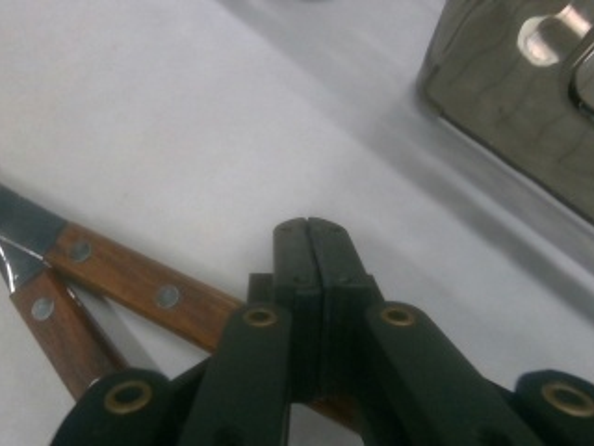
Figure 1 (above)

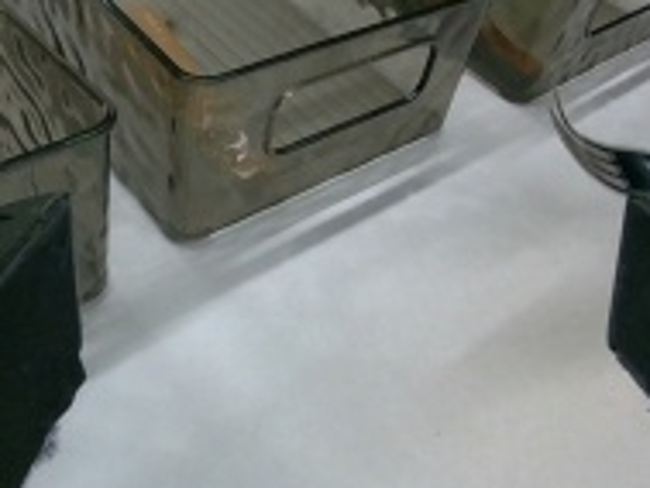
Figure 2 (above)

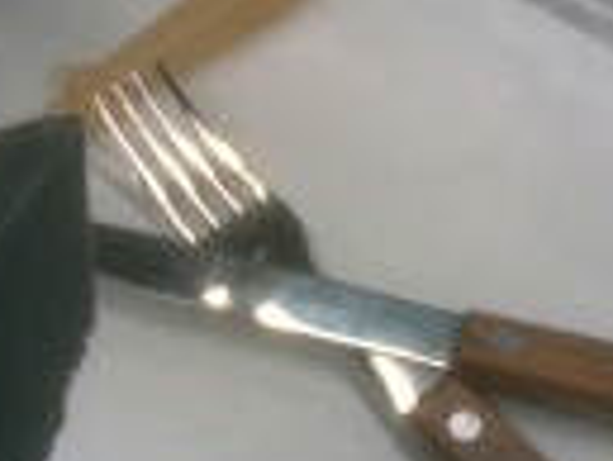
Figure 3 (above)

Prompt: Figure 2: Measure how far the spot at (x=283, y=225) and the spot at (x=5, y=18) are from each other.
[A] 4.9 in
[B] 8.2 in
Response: A

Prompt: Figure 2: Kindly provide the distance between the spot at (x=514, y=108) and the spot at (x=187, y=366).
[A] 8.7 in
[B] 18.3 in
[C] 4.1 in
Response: A

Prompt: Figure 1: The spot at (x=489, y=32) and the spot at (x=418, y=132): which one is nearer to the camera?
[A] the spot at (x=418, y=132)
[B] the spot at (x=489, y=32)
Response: B

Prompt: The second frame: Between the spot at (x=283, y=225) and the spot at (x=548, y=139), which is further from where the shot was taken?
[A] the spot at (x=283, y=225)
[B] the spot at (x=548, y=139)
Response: B

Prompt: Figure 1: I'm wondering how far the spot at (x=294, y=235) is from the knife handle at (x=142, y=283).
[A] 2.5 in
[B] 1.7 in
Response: B

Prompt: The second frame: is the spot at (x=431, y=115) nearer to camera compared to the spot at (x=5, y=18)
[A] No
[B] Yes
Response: A

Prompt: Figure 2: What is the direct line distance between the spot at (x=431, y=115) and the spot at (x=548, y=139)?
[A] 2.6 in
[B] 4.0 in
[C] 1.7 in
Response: A

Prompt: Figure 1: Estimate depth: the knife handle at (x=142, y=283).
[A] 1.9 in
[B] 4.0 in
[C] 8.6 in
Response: B

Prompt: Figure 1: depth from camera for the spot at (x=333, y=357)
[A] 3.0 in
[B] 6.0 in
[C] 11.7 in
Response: A

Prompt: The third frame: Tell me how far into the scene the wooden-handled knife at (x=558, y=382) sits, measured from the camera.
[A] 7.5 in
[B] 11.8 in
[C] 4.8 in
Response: A

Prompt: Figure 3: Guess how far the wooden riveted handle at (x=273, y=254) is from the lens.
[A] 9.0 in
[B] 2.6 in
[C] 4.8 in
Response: A

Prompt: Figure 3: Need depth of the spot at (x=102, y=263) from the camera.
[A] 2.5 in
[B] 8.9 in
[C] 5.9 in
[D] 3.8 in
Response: B

